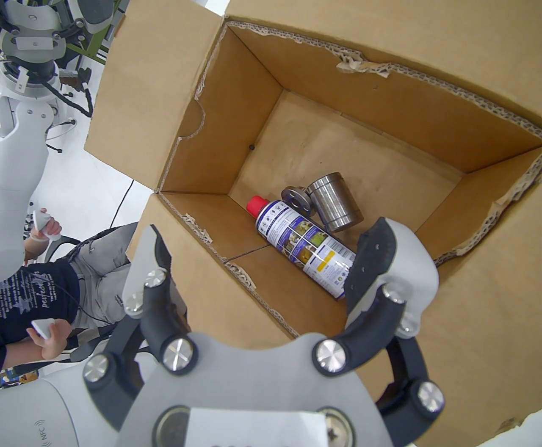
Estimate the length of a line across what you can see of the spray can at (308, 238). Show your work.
Real size ≈ 6.2 cm
Opposite edges: (290, 260), (319, 227)
Size in pixels = √((319 − 290)² + (260 − 227)²) = 44 px
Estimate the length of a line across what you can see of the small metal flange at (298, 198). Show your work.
Real size ≈ 5.4 cm
Opposite edges: (284, 188), (313, 209)
Size in pixels = √((313 − 284)² + (209 − 188)²) = 36 px
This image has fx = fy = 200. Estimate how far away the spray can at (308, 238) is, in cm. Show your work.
Depth = focal length × real size ÷ size in pixels = 200 × 6.2 ÷ 44 = 28.2 cm
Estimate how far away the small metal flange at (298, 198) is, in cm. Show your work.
Depth = focal length × real size ÷ size in pixels = 200 × 5.4 ÷ 36 = 30.0 cm
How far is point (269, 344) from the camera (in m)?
0.195
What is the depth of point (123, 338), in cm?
7.3
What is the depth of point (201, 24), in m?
0.211
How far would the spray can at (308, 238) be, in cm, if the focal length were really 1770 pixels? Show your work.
Depth = focal length × real size ÷ size in pixels = 1770 × 6.2 ÷ 44 = 249.4 cm
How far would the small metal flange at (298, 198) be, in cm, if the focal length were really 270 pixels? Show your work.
Depth = focal length × real size ÷ size in pixels = 270 × 5.4 ÷ 36 = 40.5 cm
